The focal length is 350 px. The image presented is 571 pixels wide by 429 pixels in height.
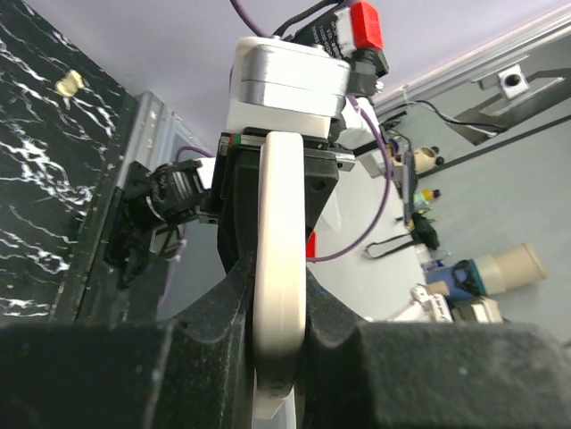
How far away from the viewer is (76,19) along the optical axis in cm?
57.6

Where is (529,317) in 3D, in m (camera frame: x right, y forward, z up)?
(1.567, 2.158, -0.626)

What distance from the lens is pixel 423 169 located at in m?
2.837

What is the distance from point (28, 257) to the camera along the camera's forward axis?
410 millimetres

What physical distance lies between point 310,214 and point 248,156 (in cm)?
5.2

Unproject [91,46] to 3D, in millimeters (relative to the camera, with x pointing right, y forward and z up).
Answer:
(-330, 608, 300)

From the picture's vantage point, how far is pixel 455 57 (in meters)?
0.686

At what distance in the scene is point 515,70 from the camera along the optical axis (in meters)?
0.667

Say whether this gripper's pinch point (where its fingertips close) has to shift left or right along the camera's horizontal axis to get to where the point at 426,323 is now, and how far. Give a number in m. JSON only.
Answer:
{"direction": "right", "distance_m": 0.016}

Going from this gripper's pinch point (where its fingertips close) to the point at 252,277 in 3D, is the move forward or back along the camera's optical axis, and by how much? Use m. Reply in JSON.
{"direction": "back", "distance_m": 0.038}

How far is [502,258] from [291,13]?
2.103 metres

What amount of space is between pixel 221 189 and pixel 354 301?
2309 millimetres

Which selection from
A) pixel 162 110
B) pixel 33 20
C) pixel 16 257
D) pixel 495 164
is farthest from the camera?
pixel 495 164

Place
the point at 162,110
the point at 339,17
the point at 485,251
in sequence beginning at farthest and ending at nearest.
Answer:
the point at 485,251, the point at 162,110, the point at 339,17

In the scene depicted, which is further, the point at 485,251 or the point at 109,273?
the point at 485,251

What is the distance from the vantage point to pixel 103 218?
1.707 feet

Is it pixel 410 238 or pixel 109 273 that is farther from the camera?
pixel 410 238

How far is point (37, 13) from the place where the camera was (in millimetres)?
545

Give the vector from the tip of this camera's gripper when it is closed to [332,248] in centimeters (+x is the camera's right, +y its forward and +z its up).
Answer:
(40.1, 246.8, -21.0)

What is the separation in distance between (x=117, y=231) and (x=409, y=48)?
2.025 feet

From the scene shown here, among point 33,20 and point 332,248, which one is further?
point 332,248

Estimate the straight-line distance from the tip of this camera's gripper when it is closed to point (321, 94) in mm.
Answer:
79

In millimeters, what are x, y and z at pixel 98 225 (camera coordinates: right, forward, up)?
(-265, 509, -12)

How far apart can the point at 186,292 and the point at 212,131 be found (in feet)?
1.283

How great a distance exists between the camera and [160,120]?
722mm

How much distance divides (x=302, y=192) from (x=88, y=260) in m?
0.470

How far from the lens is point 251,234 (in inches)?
8.12
